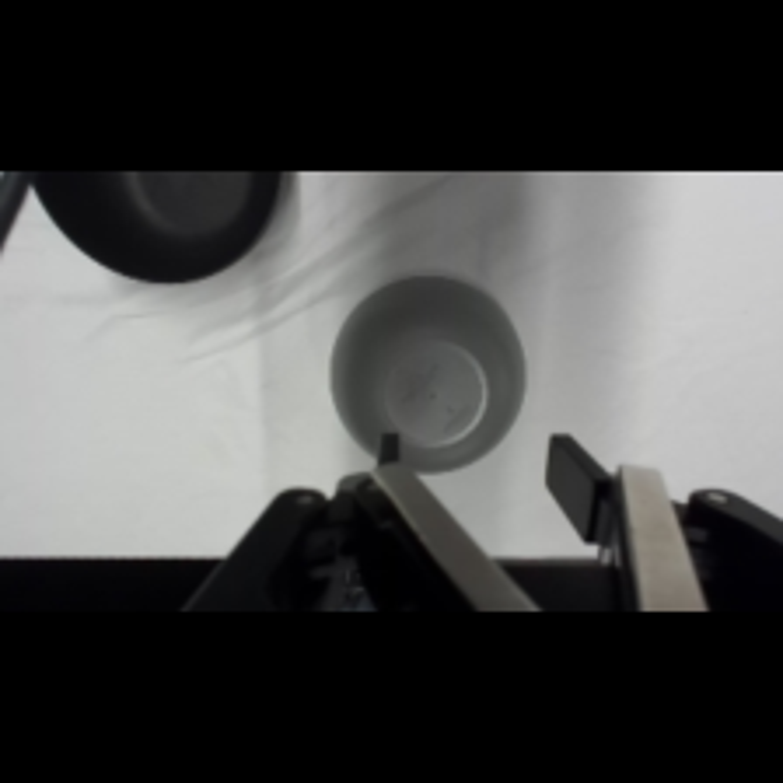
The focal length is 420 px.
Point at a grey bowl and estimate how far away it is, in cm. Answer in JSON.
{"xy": [435, 361], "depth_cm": 33.7}
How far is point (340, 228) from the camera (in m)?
0.353
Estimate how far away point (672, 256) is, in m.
0.361
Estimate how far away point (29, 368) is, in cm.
37.9
